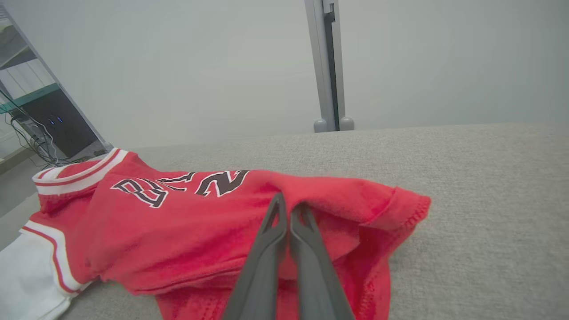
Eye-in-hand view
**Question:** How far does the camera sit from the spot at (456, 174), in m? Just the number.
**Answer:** 0.192

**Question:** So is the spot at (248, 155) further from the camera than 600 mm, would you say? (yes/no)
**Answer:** No

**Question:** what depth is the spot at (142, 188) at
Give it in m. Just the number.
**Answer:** 0.209

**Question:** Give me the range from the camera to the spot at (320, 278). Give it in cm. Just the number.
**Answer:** 6.0

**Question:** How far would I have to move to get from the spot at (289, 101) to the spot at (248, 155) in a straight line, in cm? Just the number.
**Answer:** 38.4

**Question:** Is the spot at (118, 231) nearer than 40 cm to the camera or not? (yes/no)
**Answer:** Yes

